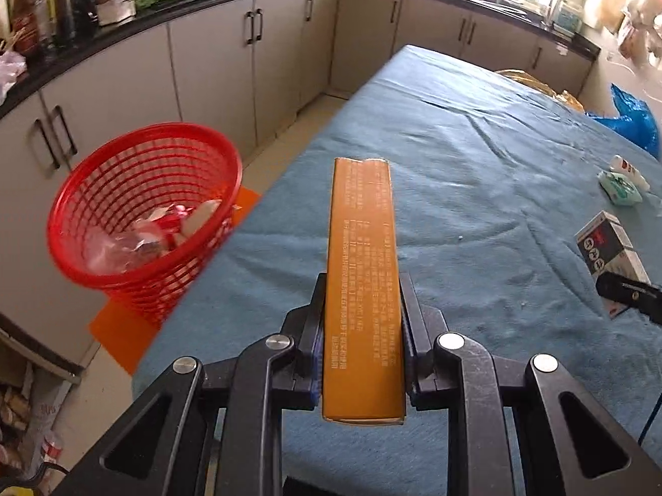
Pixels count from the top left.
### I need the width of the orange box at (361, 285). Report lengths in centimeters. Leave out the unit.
2.3

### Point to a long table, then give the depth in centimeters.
(468, 179), 30.1 cm

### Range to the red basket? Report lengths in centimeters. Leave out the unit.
30.9

